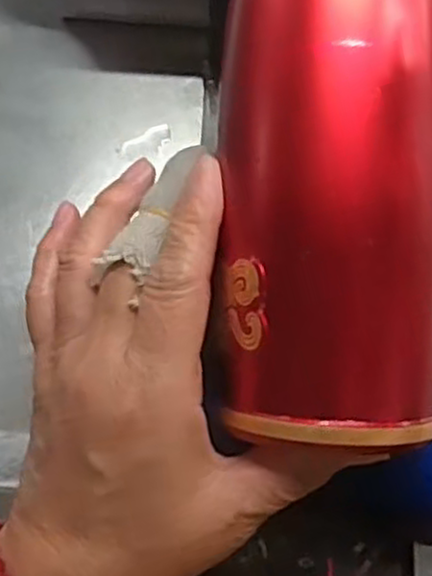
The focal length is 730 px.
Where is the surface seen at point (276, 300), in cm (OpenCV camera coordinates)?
(1.9, 0.3, 22.7)

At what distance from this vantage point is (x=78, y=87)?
1.207 ft

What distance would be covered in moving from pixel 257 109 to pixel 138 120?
134 millimetres

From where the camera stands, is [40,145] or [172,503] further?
[40,145]

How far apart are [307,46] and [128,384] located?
0.125 meters

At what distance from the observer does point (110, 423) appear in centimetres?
23.1

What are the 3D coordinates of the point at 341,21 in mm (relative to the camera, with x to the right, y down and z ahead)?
(42, -90, 238)

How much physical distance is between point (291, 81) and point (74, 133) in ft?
0.514

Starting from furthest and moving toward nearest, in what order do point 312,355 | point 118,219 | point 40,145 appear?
point 40,145
point 118,219
point 312,355

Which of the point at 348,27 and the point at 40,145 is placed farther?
the point at 40,145

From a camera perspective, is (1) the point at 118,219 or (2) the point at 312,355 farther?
(1) the point at 118,219

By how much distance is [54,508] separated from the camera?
0.248 metres

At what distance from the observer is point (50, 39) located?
376mm

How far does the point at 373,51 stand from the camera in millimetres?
236

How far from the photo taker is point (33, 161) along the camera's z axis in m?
0.359

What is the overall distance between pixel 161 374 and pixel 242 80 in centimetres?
10.2

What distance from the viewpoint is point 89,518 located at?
23.9 cm

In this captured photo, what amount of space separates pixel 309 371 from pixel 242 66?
0.105 m

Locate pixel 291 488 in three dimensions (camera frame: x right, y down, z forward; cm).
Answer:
(2.4, 6.3, 24.4)

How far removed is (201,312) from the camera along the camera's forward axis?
0.770 ft

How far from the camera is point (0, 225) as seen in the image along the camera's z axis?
351 mm

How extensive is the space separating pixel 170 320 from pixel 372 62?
0.355ft

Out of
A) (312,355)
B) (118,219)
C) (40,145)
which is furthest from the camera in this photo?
(40,145)
